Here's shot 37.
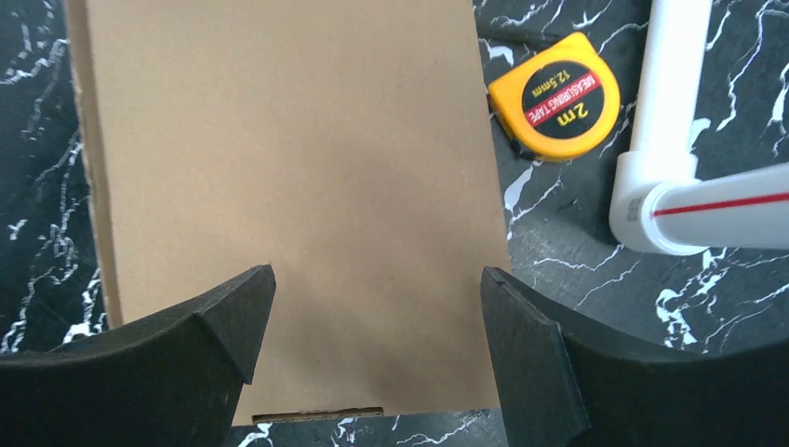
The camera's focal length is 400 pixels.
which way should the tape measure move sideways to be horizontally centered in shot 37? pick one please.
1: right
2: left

2

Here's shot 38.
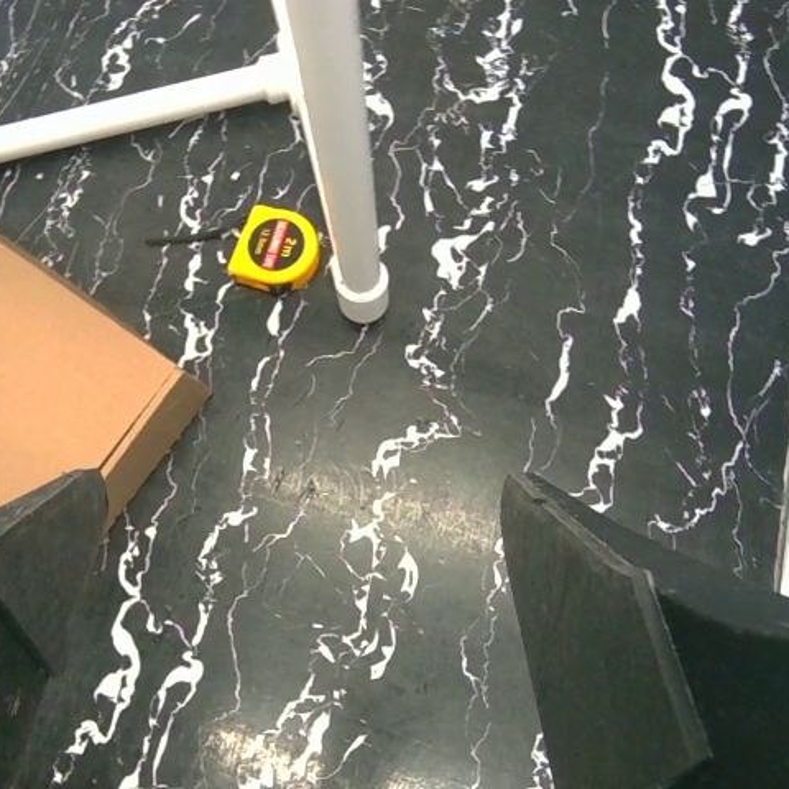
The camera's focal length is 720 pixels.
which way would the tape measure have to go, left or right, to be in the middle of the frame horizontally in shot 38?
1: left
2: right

2

